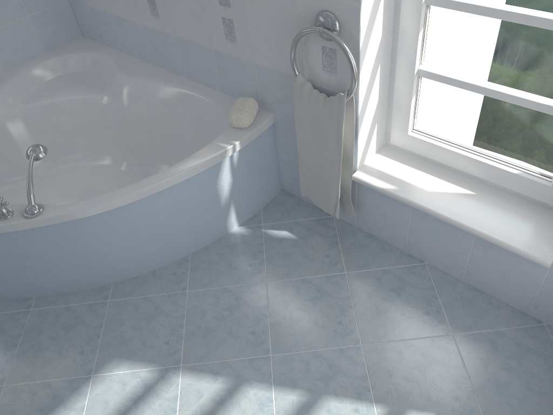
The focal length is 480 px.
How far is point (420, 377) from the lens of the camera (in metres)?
1.64

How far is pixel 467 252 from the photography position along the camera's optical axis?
5.87 feet

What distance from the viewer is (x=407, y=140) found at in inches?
75.2

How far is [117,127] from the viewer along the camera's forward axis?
2.55 meters

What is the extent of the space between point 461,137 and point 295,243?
0.82 metres

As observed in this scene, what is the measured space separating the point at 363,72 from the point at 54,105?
1.74 meters

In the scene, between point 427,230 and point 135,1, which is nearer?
point 427,230

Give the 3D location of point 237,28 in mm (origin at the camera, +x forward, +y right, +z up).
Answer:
(1916, -157, 714)

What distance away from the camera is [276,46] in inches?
71.8

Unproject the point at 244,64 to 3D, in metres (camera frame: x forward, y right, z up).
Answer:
(2.02, -0.14, 0.60)

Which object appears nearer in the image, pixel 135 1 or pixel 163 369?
pixel 163 369

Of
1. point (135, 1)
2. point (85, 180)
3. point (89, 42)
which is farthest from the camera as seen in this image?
point (89, 42)

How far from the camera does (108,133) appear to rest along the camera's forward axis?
2.60 meters

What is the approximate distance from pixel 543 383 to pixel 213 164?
4.62 ft

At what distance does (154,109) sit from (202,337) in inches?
47.4

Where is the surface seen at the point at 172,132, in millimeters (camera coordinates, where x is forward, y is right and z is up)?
(2446, -534, 382)

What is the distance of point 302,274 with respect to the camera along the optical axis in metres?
2.01

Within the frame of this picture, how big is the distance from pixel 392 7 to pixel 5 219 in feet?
5.16

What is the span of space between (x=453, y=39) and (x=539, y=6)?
27 centimetres

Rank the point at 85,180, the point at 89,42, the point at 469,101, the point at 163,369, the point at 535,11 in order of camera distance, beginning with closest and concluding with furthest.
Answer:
the point at 535,11 < the point at 469,101 < the point at 163,369 < the point at 85,180 < the point at 89,42

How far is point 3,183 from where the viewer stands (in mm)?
2579

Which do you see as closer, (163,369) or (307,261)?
(163,369)

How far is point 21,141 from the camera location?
8.39 feet
